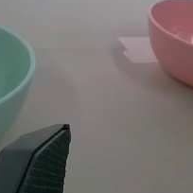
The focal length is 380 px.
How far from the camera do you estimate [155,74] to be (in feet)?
1.171

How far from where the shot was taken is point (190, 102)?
32.2 centimetres

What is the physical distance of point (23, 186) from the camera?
0.069m

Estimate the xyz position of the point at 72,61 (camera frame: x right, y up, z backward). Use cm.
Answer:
(-2.2, 3.3, -36.0)

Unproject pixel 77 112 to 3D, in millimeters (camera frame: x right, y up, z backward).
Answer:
(-14, -13, -292)

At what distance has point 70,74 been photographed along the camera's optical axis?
340 millimetres

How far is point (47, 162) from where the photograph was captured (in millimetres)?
85

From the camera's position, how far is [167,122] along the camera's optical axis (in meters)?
0.294

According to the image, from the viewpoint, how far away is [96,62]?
1.195 feet

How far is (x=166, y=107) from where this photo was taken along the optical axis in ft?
1.025

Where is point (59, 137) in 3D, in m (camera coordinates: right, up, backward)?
(-0.009, -0.010, -0.095)

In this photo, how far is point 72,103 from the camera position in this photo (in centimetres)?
30.2
